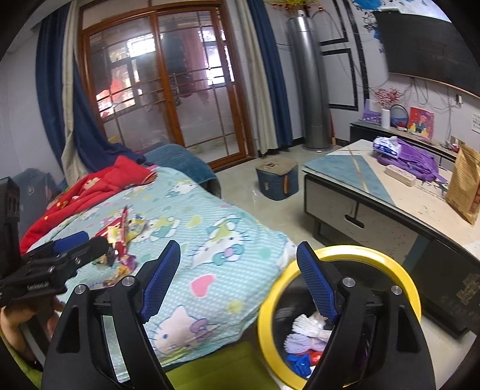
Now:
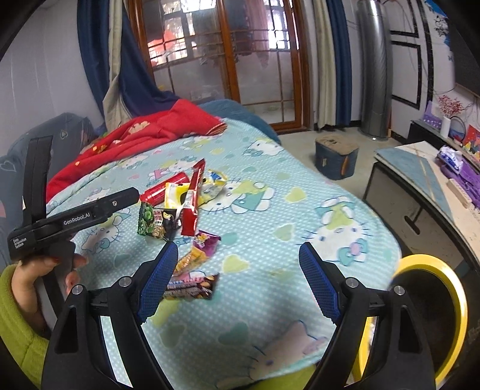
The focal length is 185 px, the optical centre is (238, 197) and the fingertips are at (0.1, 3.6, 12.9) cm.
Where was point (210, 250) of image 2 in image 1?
[131, 265]
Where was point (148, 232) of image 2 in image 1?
[98, 261]
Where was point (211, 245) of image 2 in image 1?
[130, 262]
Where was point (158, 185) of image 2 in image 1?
[104, 229]
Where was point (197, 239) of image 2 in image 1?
[122, 259]
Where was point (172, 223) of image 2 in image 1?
[111, 252]
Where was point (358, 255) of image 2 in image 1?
[231, 256]
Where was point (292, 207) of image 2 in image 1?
[190, 231]
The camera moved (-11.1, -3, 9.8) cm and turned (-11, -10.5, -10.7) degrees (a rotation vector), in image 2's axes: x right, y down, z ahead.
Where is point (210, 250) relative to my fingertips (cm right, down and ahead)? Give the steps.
In image 1: (131, 265)
Lens distortion: too large to triangulate
Depth: about 20.6 cm
Right of the camera: about -3.2 cm
Down from the camera: about 6.1 cm
Offset = (right, down, depth) - fingertips = (-3.2, 6.1, 20.6) - (0.1, 3.6, 12.9) = (-3.3, 2.5, 7.7) cm
If I closed now, would that point be between the fingertips? no
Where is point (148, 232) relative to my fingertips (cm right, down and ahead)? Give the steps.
In image 1: (98, 261)
Lens distortion: too large to triangulate
Depth: about 24.0 cm
Right of the camera: about -12.9 cm
Down from the camera: about 5.1 cm
Offset = (right, down, depth) - fingertips = (-12.9, 5.1, 24.0) - (0.1, 3.6, 12.9) = (-13.0, 1.5, 11.1) cm
If I closed now, would that point be between the fingertips? no
